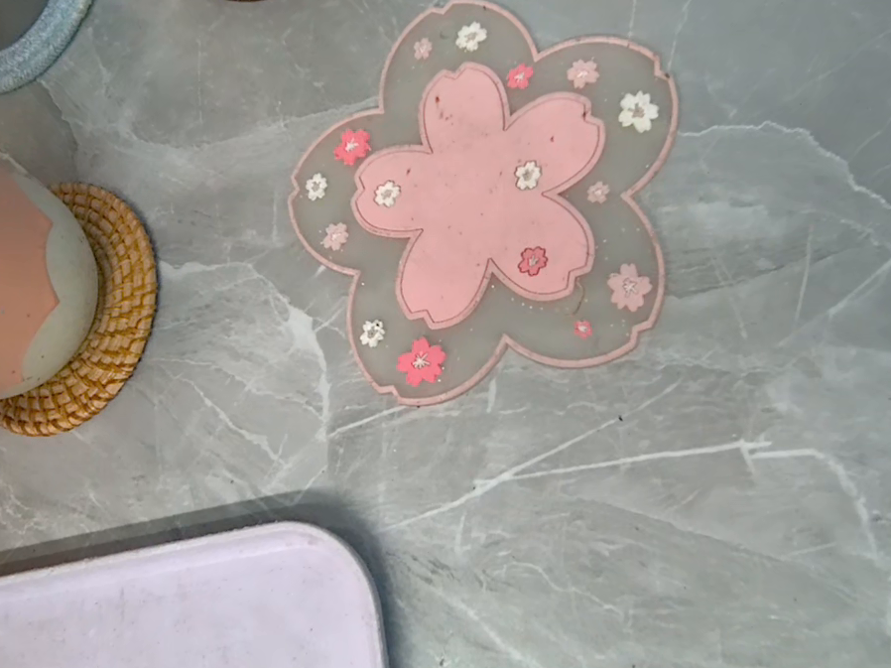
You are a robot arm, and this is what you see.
Q: Is the rattan coaster seen at (42, 412) to the left or right of the pink flower coaster seen at (458, 197) in the image?
A: left
Q: Answer down or up: on screen, which way is the pink flower coaster seen at (458, 197) from the rattan coaster seen at (42, 412)?
A: up
Q: Can you tell me if the pink flower coaster seen at (458, 197) is too wide for a gripper that opens to 20 cm? Write 1 for yes and 0 for no.
A: 0
